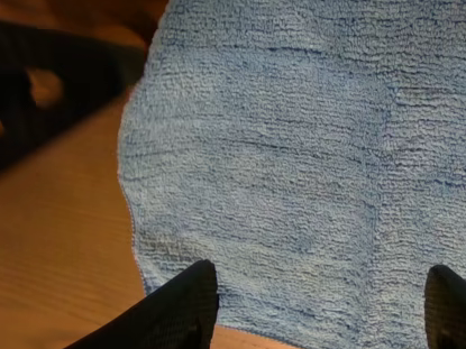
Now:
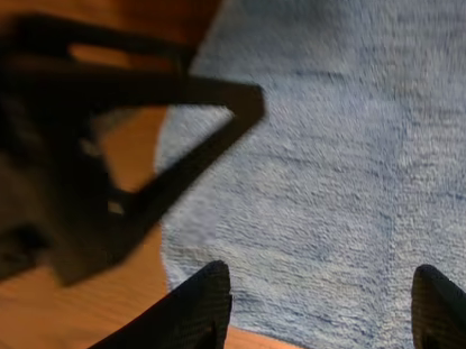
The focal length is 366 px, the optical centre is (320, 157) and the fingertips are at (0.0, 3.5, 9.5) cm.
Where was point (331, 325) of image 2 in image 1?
[315, 320]
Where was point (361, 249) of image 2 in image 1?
[345, 241]
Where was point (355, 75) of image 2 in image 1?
[333, 51]
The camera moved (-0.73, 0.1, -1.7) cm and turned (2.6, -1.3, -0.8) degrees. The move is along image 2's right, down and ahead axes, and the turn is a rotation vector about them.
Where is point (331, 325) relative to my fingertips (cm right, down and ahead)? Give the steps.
Same point in image 1: (315, 320)
Lens distortion: small
With the camera's turn undone = (315, 320) rotated by (-2.6, 1.3, 0.8) degrees = (321, 340)
Disparity in y = 340 - 325 = 15 px
Pixels from centre = 340 - 157 = 183 px
Depth = (focal length × move down - pixels from centre × move ahead) / disparity = (366 × 0.1 - 183 × (-1.7)) / 15 = (36.6 - (-311.1)) / 15 = 347.7 / 15 = 23.2 cm
Right of the camera ≈ 0.7 cm
Down from the camera ≈ 10.8 cm
Offset = (right, down, depth) - fingertips = (0.7, 10.8, 23.2) - (0.0, 3.5, 9.5) = (0.7, 7.3, 13.7) cm
Between the fingers? no
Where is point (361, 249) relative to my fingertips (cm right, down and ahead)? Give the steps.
Same point in image 1: (345, 241)
Lens distortion: small
With the camera's turn undone = (345, 241) rotated by (-2.6, 1.3, 0.8) degrees = (352, 259)
Disparity in y = 259 - 249 = 10 px
Pixels from centre = 259 - 157 = 102 px
Depth = (focal length × move down - pixels from centre × move ahead) / disparity = (366 × 0.1 - 102 × (-1.7)) / 10 = (36.6 - (-173.4)) / 10 = 210 / 10 = 21.0 cm
Right of the camera = (x - centre x) × depth / focal length = (361 - 320) × 21.0 / 366 = 2.4 cm
Down from the camera = (y - centre y) × depth / focal length = (249 - 157) × 21.0 / 366 = 5.3 cm
Offset = (right, down, depth) - fingertips = (2.4, 5.3, 21.0) - (0.0, 3.5, 9.5) = (2.4, 1.8, 11.5) cm
Between the fingers? no
